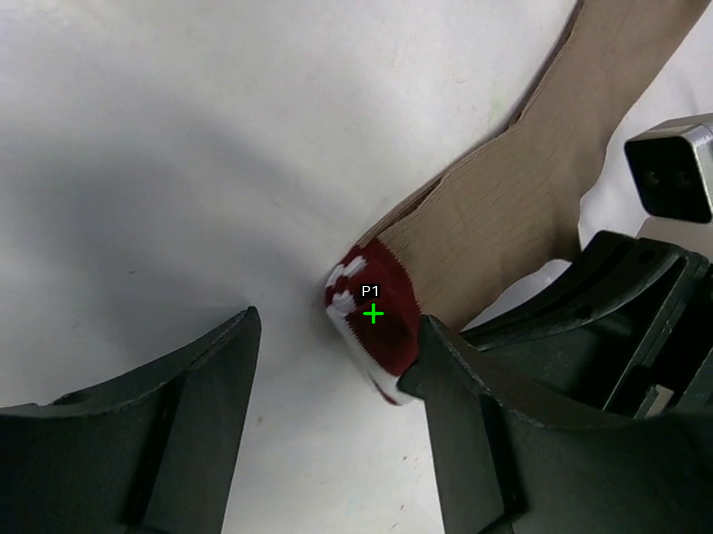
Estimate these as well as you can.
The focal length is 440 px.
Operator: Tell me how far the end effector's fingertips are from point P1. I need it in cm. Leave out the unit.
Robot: 1.5
